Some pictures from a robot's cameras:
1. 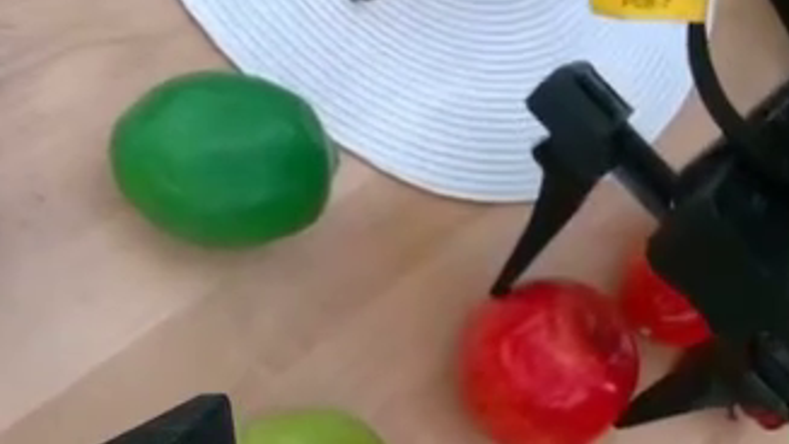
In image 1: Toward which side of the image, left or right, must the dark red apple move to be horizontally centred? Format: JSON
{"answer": "left"}
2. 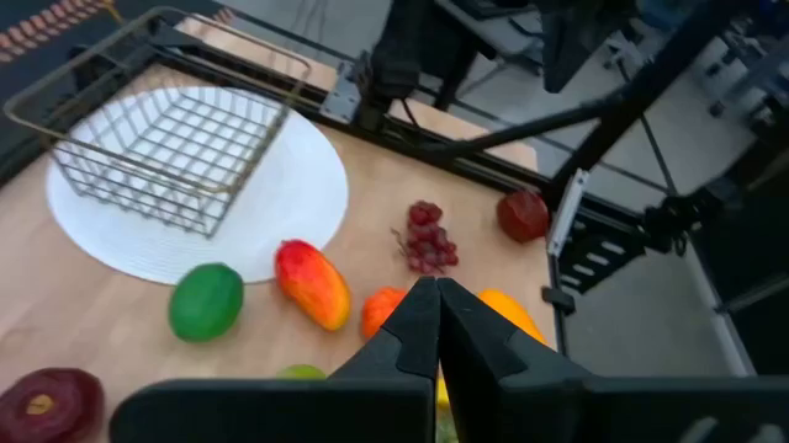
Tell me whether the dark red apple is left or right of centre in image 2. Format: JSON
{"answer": "right"}
